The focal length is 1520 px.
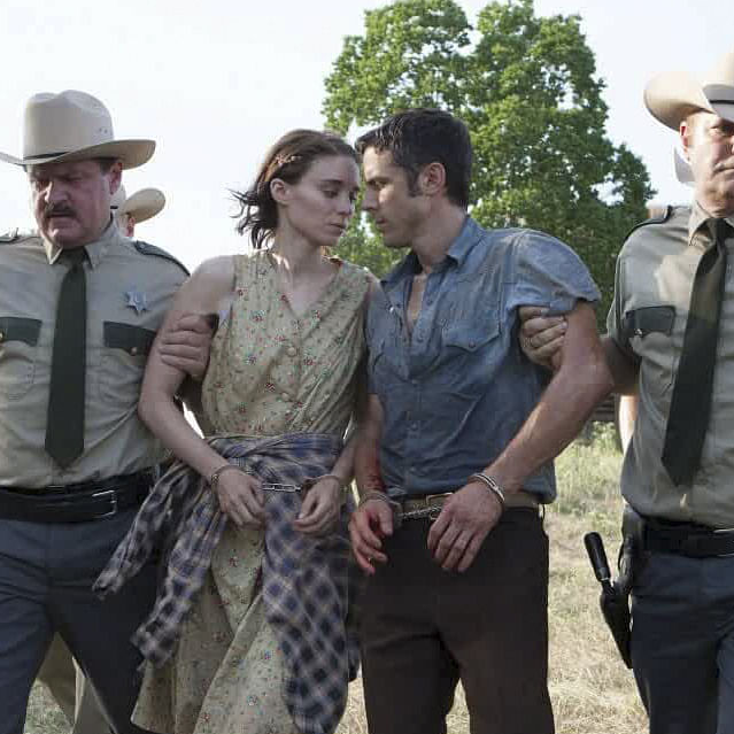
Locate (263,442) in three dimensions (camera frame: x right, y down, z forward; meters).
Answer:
(-0.31, 0.23, 4.59)

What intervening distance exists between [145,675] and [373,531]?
38.1 inches

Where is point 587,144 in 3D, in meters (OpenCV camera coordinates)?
(4.62, -4.67, 32.04)

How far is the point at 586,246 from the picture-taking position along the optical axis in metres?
31.5

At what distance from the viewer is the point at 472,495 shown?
13.5ft

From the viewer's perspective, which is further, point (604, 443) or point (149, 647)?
point (604, 443)

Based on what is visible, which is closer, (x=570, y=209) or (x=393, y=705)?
(x=393, y=705)

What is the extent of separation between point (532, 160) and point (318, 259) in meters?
27.7

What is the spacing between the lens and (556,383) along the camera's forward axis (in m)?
4.21

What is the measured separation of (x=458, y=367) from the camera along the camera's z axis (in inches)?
170

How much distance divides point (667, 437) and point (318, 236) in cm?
126

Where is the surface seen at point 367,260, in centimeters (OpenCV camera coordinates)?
(0, -234, 3353)

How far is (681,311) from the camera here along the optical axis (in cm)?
423

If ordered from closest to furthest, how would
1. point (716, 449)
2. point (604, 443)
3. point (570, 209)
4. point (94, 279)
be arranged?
point (716, 449)
point (94, 279)
point (604, 443)
point (570, 209)

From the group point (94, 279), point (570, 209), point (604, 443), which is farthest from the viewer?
point (570, 209)

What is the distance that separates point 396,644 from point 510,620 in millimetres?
333

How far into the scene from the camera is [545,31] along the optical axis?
32917 mm

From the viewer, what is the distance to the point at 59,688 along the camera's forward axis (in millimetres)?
5976

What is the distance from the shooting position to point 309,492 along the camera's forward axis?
14.8 feet

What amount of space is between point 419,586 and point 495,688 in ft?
1.16

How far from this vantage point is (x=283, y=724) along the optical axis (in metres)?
4.31

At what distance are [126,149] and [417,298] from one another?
1180 mm

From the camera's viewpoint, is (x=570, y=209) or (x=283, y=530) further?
(x=570, y=209)
